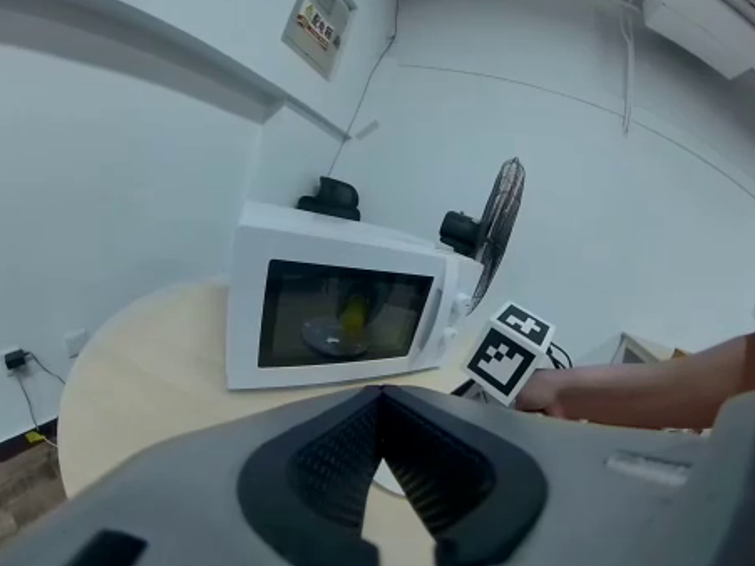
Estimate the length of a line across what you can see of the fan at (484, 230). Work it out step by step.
True size ≈ 31.5 cm
Edges: (445, 215), (507, 240)
Size in pixels = √((507 - 445)² + (240 - 215)²) = 67 px
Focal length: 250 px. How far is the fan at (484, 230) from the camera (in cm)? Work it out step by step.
Depth = focal length × true size / size in pixels = 250 × 31.5 / 67 = 117.5 cm
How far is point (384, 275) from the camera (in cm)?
38.1
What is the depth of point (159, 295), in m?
0.491
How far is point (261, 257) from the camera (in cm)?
28.8
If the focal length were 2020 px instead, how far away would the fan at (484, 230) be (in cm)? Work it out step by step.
Depth = focal length × true size / size in pixels = 2020 × 31.5 / 67 = 949.7 cm
